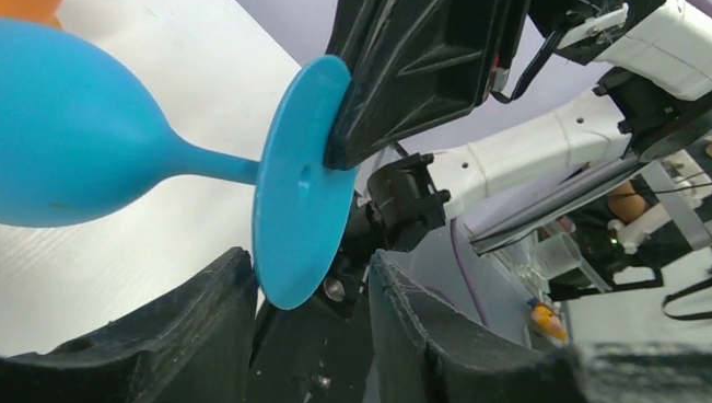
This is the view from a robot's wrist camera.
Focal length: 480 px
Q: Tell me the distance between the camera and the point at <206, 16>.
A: 642 millimetres
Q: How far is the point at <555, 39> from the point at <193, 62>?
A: 438 millimetres
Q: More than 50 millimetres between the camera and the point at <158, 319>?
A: yep
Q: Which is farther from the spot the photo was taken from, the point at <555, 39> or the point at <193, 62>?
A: the point at <193, 62>
